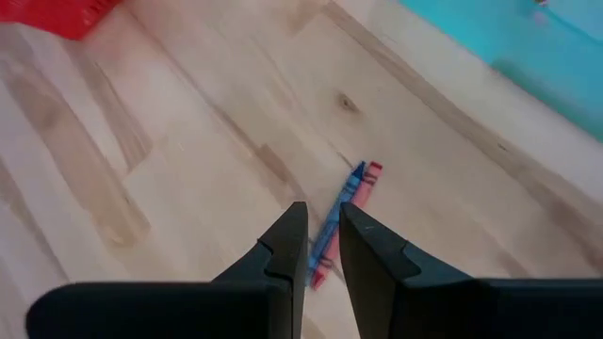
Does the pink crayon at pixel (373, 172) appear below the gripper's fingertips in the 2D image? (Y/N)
N
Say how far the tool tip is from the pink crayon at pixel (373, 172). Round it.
~10 centimeters
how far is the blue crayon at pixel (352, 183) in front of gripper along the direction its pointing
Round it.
~9 centimeters
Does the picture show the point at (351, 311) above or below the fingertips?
below
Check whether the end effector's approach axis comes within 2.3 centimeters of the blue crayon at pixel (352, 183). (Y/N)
N
